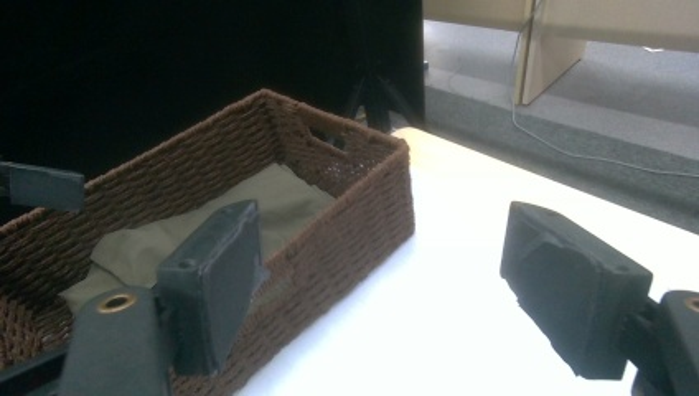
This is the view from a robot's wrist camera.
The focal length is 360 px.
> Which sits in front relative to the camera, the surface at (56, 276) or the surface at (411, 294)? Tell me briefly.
I'd say the surface at (411, 294).
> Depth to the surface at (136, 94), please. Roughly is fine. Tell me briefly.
I'd estimate 99 centimeters.
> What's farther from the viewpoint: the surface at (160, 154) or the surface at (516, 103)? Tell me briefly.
The surface at (516, 103), it's more distant.
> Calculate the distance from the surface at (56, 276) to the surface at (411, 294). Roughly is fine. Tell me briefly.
It comes to 40 centimeters.
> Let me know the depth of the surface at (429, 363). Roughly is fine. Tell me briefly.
The depth is 30 centimeters.
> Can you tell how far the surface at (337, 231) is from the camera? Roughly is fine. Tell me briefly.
Its depth is about 31 centimeters.
